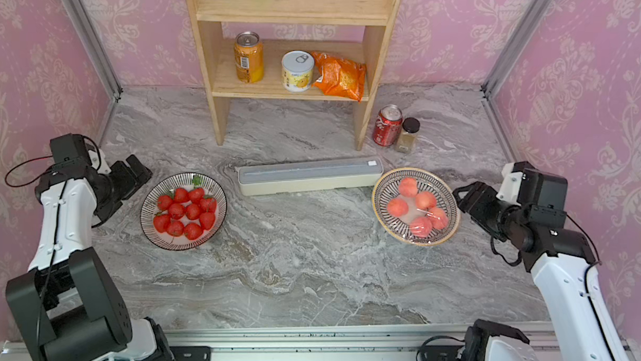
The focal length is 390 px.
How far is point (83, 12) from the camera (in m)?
1.029
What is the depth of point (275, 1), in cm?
79.6
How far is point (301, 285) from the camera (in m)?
0.853
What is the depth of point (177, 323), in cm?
80.8
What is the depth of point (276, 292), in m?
0.846
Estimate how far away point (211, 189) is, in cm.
97.6
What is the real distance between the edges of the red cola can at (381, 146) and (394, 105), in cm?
12.2
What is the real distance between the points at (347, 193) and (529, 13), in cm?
67.6
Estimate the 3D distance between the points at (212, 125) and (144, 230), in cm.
30.4
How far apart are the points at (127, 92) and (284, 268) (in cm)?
73.9
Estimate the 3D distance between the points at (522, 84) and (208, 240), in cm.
96.0
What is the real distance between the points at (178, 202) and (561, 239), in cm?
76.9
